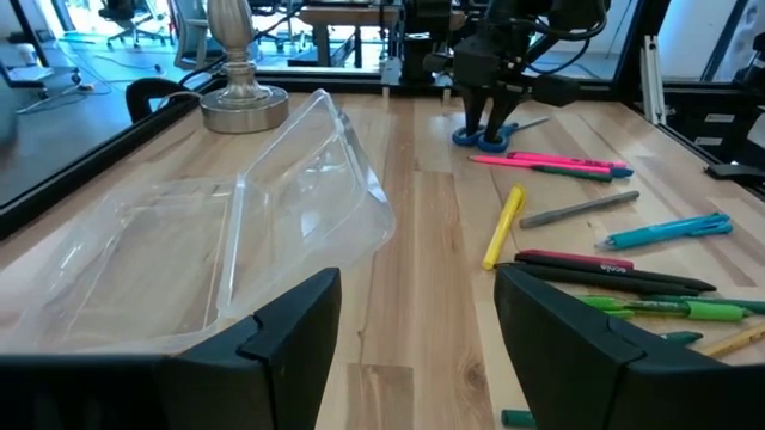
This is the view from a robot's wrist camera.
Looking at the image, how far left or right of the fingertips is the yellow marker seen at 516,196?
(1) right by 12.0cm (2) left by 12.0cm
1
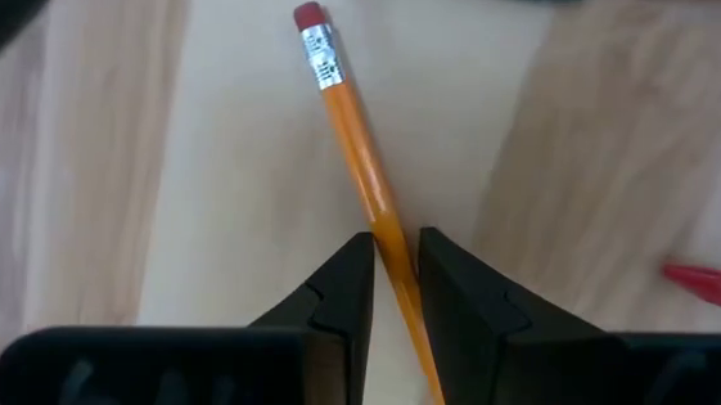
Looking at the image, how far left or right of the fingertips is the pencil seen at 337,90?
Left by 1.5cm
